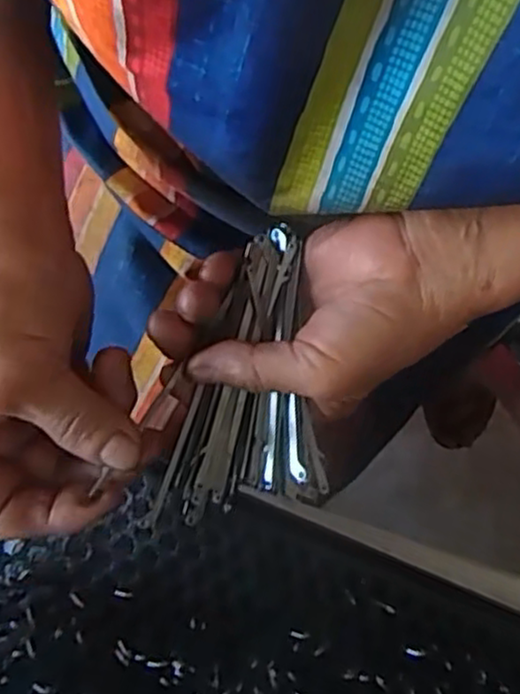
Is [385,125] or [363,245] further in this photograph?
[363,245]

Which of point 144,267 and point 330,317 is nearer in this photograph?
point 330,317

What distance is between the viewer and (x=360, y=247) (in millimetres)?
284

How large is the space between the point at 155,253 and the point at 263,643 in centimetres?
21.6

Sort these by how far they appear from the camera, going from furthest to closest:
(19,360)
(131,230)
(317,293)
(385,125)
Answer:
(131,230) → (317,293) → (19,360) → (385,125)

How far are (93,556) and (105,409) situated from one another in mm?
92

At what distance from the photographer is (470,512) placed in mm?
933

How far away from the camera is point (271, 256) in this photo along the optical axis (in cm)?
30.6

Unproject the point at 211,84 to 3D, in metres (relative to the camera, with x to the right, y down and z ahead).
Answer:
(-0.016, -0.086, 0.225)

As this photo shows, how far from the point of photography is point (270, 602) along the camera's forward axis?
1.063 ft

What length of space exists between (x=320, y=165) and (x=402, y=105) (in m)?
0.046

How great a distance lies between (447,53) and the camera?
20.5 centimetres

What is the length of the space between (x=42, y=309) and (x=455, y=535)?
2.545ft

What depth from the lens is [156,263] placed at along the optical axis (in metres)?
0.422

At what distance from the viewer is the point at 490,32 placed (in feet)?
0.634

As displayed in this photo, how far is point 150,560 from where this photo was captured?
335 millimetres

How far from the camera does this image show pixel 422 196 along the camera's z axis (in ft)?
0.845

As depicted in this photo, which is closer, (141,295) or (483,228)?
(483,228)

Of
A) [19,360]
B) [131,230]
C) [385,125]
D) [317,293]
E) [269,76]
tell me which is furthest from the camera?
[131,230]

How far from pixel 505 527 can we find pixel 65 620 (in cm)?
70.9

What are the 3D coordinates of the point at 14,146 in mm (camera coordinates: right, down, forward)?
(-99, -81, 287)

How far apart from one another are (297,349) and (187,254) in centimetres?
14.2

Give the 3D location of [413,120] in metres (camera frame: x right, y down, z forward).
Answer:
(0.052, -0.077, 0.231)
